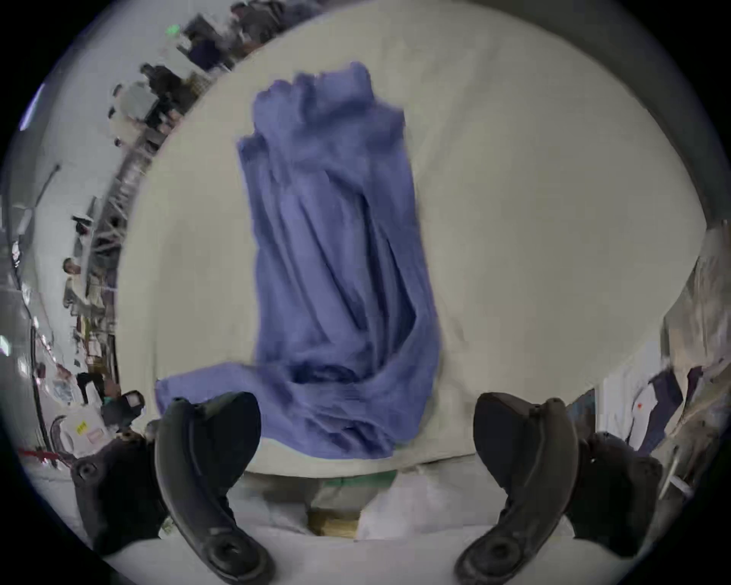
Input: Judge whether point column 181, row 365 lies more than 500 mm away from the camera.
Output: no
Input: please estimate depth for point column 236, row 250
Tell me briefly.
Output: Approximately 243 mm.
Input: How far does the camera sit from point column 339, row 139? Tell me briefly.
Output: Close to 213 mm.
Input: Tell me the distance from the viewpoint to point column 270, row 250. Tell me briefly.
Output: Depth: 221 mm.
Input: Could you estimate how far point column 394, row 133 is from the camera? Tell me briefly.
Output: 198 mm from the camera.
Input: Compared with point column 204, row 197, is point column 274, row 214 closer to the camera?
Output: yes
